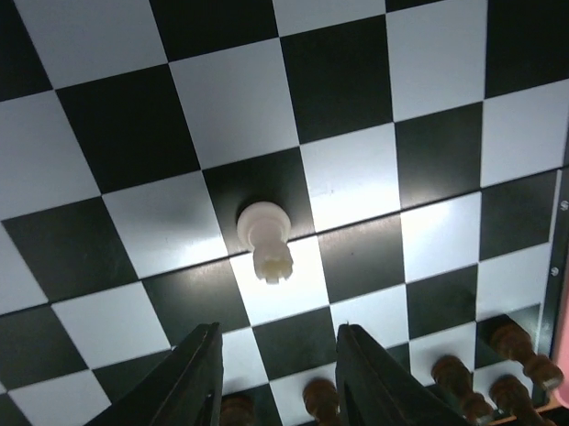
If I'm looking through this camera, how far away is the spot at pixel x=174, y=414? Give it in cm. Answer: 6 centimetres or so.
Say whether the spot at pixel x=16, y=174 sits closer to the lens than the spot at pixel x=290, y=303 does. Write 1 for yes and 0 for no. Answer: 1
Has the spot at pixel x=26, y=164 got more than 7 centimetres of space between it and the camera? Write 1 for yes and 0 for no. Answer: 1
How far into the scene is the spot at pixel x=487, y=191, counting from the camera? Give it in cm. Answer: Looks like 13 centimetres.
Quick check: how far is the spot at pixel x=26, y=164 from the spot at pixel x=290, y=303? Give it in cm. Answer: Approximately 10 centimetres.
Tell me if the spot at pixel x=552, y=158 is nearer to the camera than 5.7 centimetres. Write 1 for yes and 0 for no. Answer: 0
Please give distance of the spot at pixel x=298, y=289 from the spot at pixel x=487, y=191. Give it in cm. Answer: Looks like 8 centimetres.
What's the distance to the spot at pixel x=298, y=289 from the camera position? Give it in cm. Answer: Approximately 13 centimetres.
